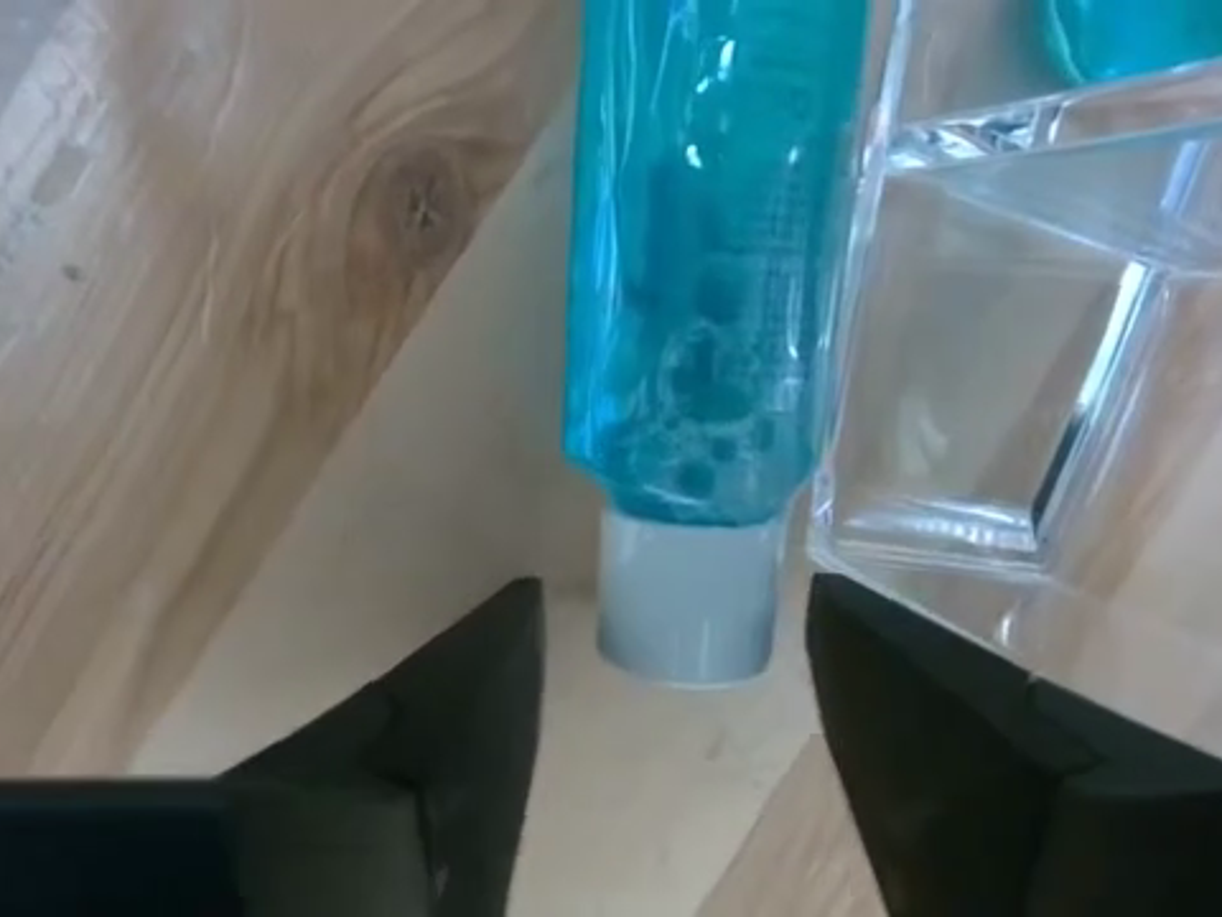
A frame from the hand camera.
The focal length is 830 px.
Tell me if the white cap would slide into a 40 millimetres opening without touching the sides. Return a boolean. true
